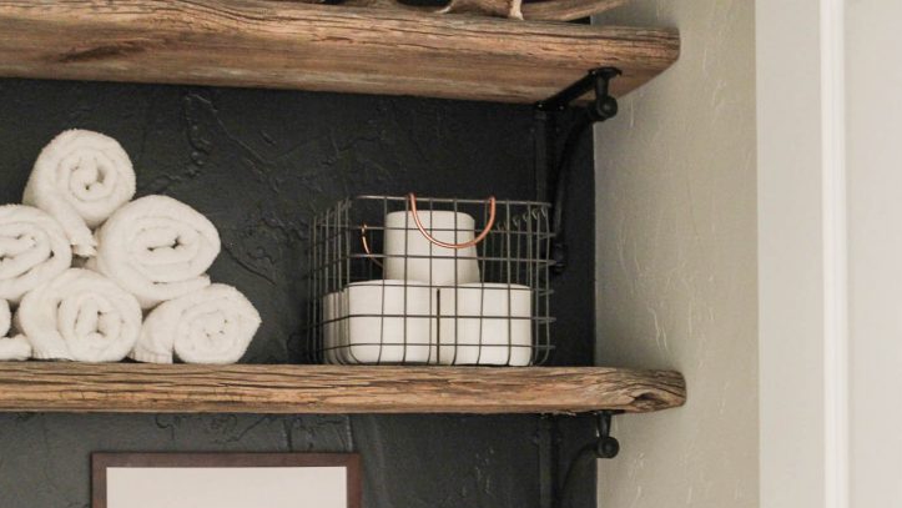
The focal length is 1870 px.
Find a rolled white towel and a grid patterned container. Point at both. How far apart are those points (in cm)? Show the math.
Rolled white towel: at (157, 250), depth ≈ 207.1 cm
Grid patterned container: at (433, 282), depth ≈ 214.1 cm
Difference in the image plane ≈ 30.8 cm
Depth difference = 214.1 − 207.1 = 7.0 cm
Straight-line distance = √(difference in the image plane² + depth difference²) = √(30.8² + 7.0²) = 31.6 cm
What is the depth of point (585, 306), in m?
2.39
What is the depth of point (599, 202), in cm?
238.9
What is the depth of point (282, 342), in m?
2.30
